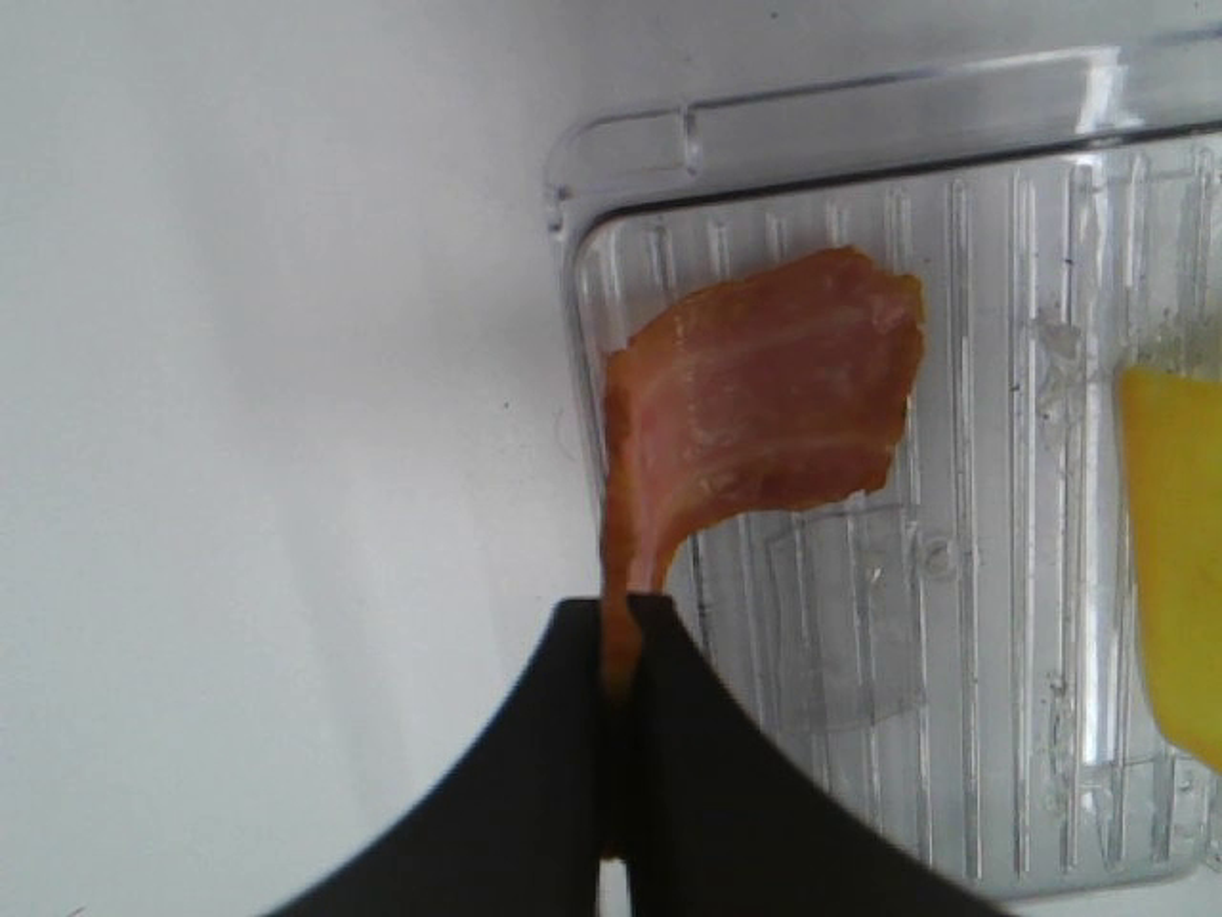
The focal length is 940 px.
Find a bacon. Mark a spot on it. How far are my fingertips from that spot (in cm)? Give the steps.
Where the fingertips would meet: at (606, 664), depth ≈ 12.1 cm
Bacon: at (757, 396), depth ≈ 18.2 cm
Forward = object depth − fingertip depth = 18.2 − 12.1 = 6.1 cm
Right of the fingertips ≈ 2.9 cm
Down from the fingertips ≈ -3.6 cm
Distance = √(forward² + right² + down²) = √(6.1² + 2.9² + (-3.6)²) = 7.7 cm
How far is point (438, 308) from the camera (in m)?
0.180
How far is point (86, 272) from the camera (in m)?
0.176
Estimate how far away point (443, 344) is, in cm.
18.3
